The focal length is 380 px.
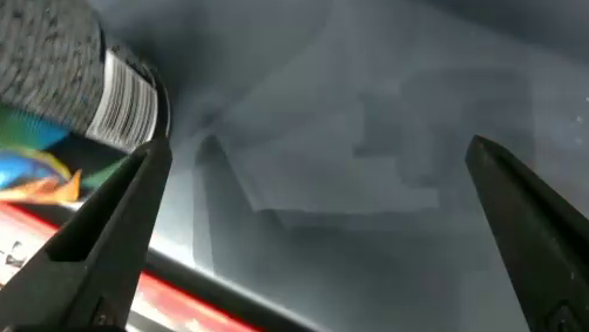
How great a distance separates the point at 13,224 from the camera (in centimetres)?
15.5

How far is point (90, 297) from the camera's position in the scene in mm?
75

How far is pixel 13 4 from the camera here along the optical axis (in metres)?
0.082

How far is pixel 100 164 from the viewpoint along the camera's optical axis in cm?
13.7

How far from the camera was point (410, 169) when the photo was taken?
151 mm

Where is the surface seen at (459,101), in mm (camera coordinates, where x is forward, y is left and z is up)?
(157, -66, 26)

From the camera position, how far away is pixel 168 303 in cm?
15.1

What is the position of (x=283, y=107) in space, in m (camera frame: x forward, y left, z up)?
(0.157, 0.004, 0.024)

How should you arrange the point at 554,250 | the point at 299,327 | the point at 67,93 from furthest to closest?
1. the point at 299,327
2. the point at 67,93
3. the point at 554,250

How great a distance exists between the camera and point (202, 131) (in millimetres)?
156

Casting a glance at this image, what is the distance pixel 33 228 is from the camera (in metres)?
0.152

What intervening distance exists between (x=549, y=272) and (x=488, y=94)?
0.091 metres

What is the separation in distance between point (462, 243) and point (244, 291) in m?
0.083

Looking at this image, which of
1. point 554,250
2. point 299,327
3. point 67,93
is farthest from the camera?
point 299,327

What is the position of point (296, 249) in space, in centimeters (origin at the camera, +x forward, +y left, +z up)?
(14.6, -0.1, -3.1)

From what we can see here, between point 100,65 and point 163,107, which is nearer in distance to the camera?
point 100,65

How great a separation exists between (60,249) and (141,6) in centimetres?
12.8

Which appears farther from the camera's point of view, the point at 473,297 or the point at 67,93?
the point at 473,297

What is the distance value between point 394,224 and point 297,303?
0.047m

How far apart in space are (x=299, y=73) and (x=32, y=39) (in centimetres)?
9.6

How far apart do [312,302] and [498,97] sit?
109mm

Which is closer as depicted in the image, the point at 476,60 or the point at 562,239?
the point at 562,239

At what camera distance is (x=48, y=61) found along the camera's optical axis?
95 mm
